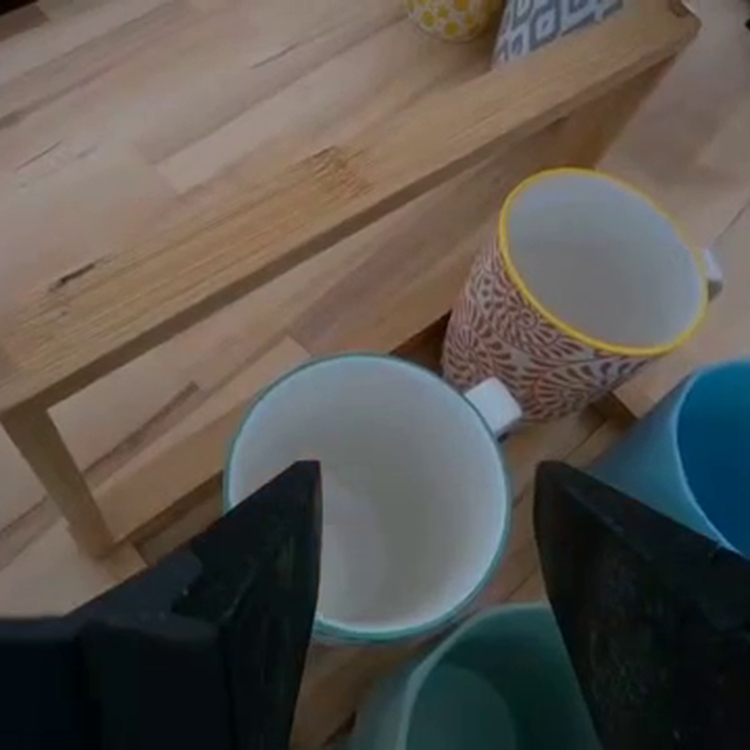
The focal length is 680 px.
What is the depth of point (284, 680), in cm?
8.1
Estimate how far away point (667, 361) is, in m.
0.385
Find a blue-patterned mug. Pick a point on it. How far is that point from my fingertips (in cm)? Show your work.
Where the fingertips would meet: at (440, 500), depth ≈ 11.0 cm
Blue-patterned mug: at (363, 490), depth ≈ 21.9 cm
Forward = object depth - fingertip depth = 21.9 - 11.0 = 10.9 cm
Right of the fingertips ≈ -1.5 cm
Down from the fingertips ≈ 1.6 cm
Distance = √(forward² + right² + down²) = √(10.9² + (-1.5)² + 1.6²) = 11.1 cm
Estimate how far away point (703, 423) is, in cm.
28.7
